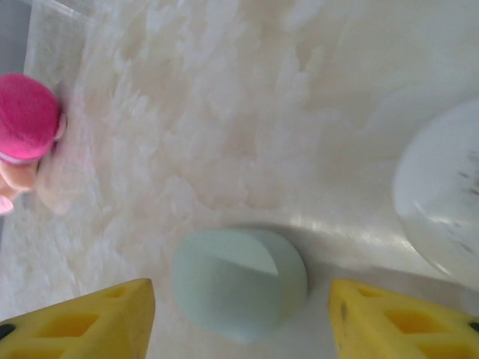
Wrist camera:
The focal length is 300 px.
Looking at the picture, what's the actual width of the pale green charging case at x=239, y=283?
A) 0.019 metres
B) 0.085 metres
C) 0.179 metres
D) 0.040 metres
D

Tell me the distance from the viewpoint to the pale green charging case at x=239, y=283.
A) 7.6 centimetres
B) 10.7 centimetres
B

